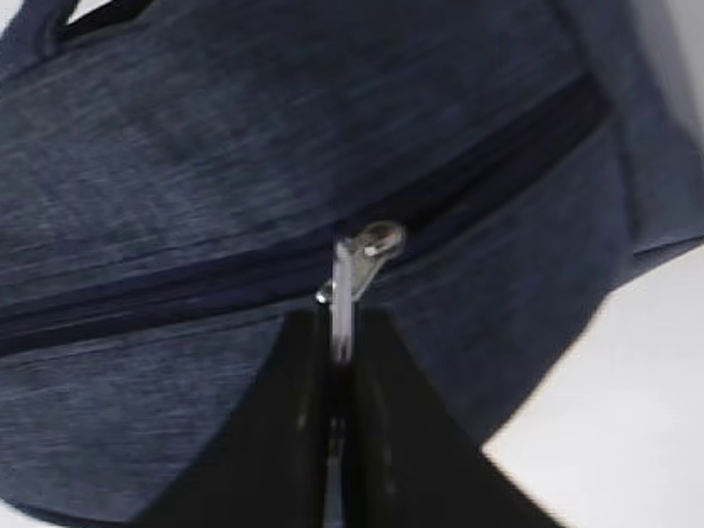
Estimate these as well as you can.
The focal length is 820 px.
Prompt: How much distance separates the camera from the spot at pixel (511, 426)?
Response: roughly 35.8 centimetres

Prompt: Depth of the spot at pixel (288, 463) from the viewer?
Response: roughly 8.1 centimetres

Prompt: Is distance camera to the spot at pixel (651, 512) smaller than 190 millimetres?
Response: no

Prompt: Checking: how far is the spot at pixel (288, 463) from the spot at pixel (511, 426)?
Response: roughly 29.1 centimetres

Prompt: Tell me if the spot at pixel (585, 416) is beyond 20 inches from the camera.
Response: no

